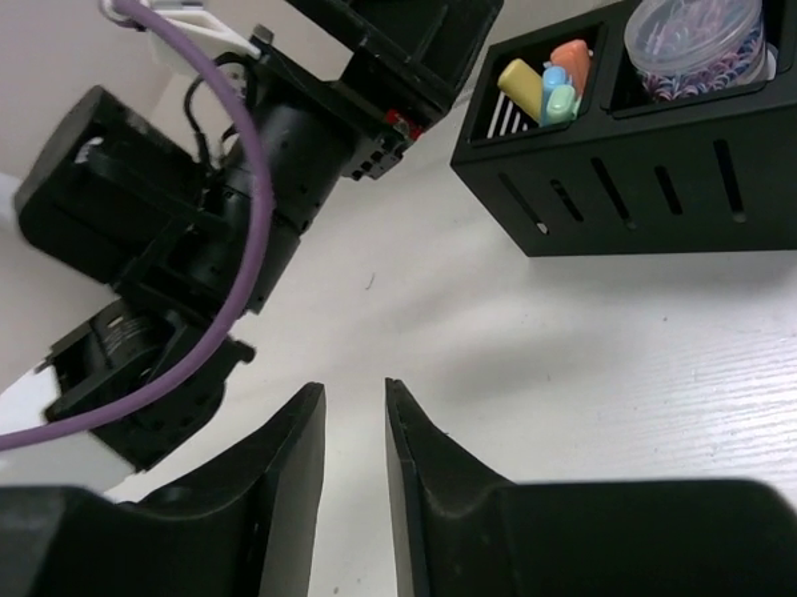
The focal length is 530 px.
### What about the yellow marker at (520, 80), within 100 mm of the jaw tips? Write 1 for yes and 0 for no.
0

